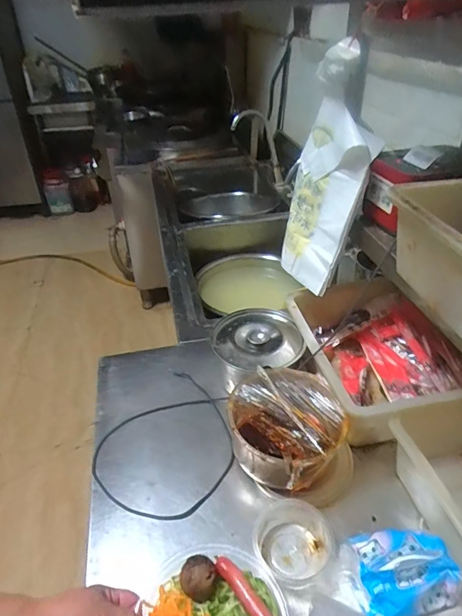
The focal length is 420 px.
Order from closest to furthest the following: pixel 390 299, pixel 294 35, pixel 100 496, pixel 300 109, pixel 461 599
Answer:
pixel 461 599 → pixel 100 496 → pixel 390 299 → pixel 294 35 → pixel 300 109

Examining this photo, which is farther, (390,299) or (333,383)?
(390,299)

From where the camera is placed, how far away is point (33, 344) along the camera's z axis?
237.4 cm

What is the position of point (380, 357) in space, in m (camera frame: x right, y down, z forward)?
(0.296, 0.099, 0.831)

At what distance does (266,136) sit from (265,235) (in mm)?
980

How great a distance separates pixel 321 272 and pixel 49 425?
1.58 metres

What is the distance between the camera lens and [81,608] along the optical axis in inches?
16.15

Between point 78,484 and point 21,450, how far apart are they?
34.5 centimetres

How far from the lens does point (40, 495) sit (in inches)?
60.61

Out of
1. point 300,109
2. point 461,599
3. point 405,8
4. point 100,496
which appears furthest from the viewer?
point 300,109

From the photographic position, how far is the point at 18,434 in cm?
183.6

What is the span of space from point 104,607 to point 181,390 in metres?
0.42

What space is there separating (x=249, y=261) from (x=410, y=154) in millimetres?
860

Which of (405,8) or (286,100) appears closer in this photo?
(405,8)

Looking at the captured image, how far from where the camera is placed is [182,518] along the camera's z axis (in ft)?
2.03

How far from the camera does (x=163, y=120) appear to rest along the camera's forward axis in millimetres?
2573

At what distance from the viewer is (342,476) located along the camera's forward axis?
668 millimetres

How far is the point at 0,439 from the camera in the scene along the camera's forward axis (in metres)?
1.81

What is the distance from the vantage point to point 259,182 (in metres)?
2.17

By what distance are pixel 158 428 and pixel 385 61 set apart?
886 millimetres

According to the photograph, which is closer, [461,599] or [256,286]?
[461,599]

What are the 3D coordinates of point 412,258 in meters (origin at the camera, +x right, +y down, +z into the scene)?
(0.232, -0.063, 0.536)

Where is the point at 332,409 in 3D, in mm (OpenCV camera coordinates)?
(159, 160, 657)
